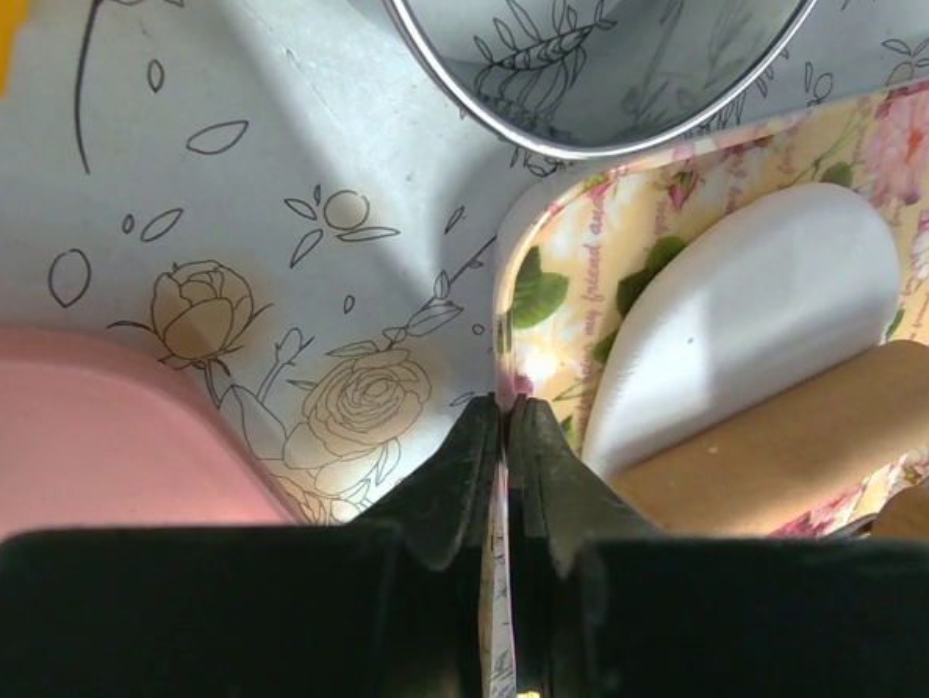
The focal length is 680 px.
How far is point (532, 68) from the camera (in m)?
0.12
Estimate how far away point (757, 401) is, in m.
0.19
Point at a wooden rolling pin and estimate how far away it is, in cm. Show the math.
Position in the image: (787, 454)
Edge pixels: (768, 401), (818, 503)
Apparent span = sqrt((818 - 768)^2 + (503 - 401)^2) = 114 px
Physical span: about 2.9 cm
Depth = focal length * physical span / apparent span = 680 * 2.9 / 114 = 17.3 cm
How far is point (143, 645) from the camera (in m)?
0.03
